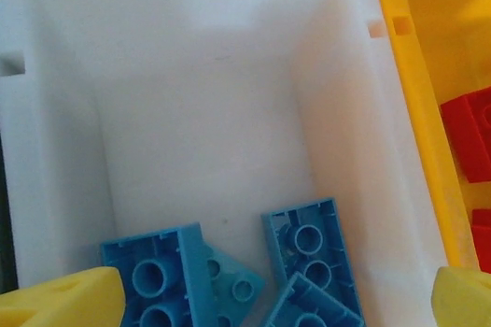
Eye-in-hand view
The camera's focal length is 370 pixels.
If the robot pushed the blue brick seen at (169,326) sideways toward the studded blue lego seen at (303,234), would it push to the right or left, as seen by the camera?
right

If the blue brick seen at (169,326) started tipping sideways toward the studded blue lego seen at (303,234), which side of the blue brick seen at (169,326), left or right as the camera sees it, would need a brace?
right

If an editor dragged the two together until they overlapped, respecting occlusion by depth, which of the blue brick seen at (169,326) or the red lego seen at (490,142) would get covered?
the red lego

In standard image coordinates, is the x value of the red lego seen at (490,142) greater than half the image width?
yes

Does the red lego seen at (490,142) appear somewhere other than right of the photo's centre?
no

